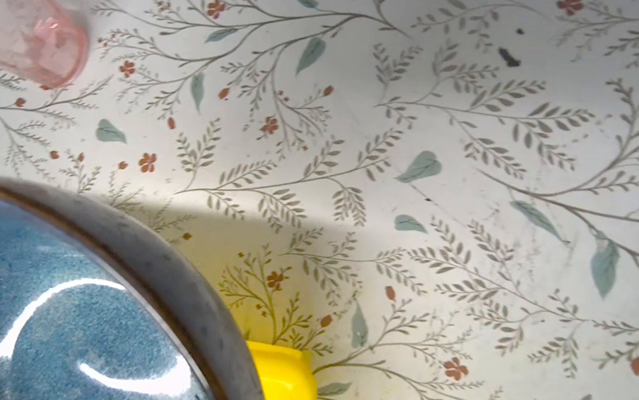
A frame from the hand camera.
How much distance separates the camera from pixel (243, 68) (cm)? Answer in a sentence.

The estimated depth of pixel (243, 68) from the camera is 32.3 centimetres.

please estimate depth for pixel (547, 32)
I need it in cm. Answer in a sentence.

From the viewpoint of this photo, pixel (547, 32) is 30.8 centimetres away.

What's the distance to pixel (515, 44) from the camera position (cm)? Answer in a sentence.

Pixel (515, 44) is at a depth of 30.9 centimetres.

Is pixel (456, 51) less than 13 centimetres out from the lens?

Nope

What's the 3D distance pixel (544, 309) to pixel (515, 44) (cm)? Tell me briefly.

Straight-line distance, pixel (544, 309) to pixel (515, 44): 17.3 centimetres.

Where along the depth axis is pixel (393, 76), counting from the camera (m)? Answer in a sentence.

The range from the camera to pixel (393, 76) is 0.313 metres.

